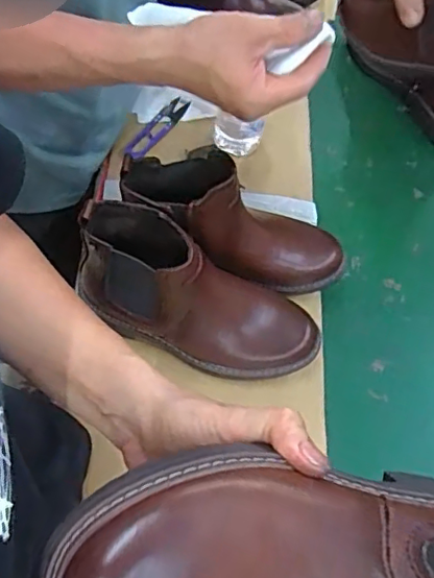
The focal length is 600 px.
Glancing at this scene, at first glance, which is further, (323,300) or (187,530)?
(323,300)

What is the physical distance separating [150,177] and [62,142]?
0.460 ft

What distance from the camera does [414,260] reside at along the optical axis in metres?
0.712

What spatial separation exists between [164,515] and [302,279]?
37.4cm

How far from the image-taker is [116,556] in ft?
0.890

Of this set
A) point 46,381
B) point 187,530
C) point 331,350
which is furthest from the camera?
point 331,350

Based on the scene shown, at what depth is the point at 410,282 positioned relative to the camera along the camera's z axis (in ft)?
2.302

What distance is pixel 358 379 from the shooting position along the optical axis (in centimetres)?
65.7

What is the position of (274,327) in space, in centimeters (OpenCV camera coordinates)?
(5.4, 3.3, 58.9)

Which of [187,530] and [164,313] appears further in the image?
[164,313]

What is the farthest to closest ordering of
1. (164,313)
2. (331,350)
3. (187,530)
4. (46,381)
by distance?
(331,350), (164,313), (46,381), (187,530)

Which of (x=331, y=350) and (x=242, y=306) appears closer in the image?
(x=242, y=306)

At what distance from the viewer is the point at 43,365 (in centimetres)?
37.8

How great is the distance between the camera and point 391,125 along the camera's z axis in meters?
0.829

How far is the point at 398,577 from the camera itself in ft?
0.937

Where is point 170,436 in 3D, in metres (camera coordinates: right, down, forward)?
(-0.027, 0.079, 0.339)

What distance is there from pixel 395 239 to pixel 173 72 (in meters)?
0.395

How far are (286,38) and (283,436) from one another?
0.289 meters

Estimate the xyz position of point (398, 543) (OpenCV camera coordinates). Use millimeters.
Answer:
(82, 114, 298)

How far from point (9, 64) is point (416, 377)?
506 mm

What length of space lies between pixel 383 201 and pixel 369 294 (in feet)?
0.423

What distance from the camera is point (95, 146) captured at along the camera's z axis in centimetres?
65.7

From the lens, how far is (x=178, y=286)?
0.504 metres
